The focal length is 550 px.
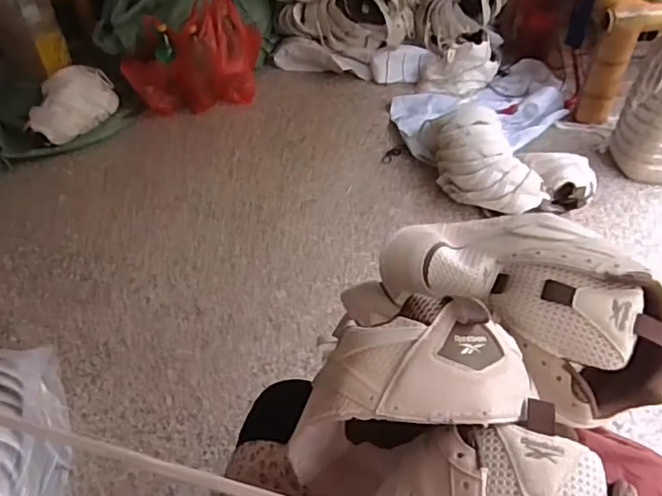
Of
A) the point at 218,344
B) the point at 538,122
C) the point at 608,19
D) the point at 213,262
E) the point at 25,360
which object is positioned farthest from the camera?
the point at 538,122

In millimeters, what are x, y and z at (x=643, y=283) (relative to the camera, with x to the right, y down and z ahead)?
(208, 24, 379)

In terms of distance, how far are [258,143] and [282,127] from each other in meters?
0.105

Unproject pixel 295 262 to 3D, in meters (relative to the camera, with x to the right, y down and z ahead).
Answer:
(-0.080, 0.033, 1.198)

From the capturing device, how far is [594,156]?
1.432 metres

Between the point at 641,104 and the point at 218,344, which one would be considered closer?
the point at 218,344

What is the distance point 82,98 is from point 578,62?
1430 millimetres

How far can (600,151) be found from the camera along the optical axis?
1.456 meters

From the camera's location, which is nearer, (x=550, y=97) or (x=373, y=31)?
(x=550, y=97)

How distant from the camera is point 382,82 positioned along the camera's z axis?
1749mm

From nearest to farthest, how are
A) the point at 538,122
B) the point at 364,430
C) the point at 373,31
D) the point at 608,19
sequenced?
the point at 364,430 → the point at 608,19 → the point at 538,122 → the point at 373,31

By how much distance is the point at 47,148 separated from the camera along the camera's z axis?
1.463 meters

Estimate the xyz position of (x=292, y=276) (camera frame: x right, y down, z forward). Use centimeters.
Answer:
(-8.4, 6.3, 116.7)

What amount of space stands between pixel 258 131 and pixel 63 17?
2.727 ft

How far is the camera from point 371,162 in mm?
1456

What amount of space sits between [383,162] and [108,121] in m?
0.804

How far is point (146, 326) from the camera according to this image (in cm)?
106.4

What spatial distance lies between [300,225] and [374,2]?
0.971m

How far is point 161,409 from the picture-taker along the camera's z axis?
0.936 meters

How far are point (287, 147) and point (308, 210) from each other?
0.894ft

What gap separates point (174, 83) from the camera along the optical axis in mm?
1622

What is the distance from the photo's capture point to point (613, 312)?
0.369m

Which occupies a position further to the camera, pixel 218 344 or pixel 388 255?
pixel 218 344
